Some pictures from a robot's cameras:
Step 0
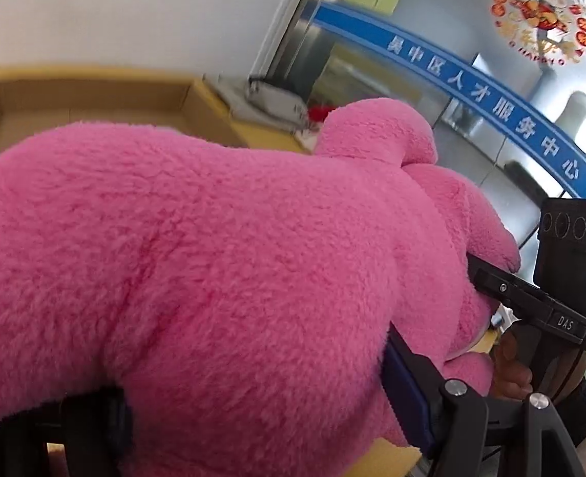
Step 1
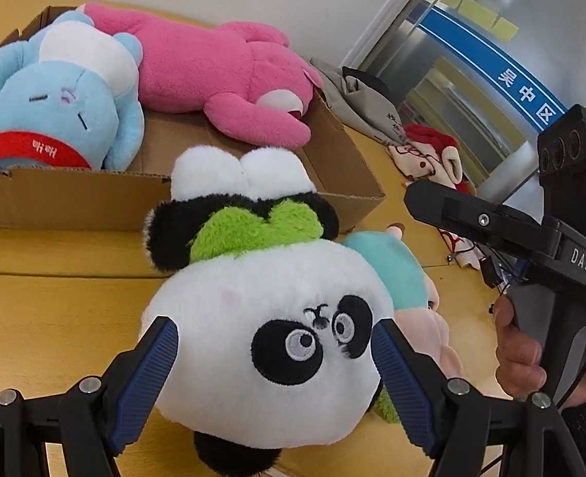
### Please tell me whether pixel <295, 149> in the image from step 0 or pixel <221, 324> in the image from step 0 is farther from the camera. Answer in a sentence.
The farther one is pixel <295, 149> in the image from step 0.

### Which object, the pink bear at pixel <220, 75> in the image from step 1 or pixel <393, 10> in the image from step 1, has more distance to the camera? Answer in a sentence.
My answer is pixel <393, 10> in the image from step 1.

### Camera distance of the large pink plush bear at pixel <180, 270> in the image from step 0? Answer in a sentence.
It's roughly 5.9 centimeters from the lens.

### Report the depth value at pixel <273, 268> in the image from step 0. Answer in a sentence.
Its depth is about 6.8 centimeters.

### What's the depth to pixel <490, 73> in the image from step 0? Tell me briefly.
Approximately 61.7 centimeters.

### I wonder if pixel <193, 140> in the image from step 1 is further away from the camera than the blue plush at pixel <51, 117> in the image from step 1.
yes

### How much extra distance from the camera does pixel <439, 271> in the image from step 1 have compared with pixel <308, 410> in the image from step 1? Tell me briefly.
Around 38.4 centimeters, I think.

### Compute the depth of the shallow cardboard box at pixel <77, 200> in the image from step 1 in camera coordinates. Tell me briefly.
About 18.4 centimeters.

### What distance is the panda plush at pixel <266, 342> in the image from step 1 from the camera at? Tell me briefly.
About 13.6 centimeters.

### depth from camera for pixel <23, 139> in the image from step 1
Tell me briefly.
Roughly 14.7 centimeters from the viewpoint.

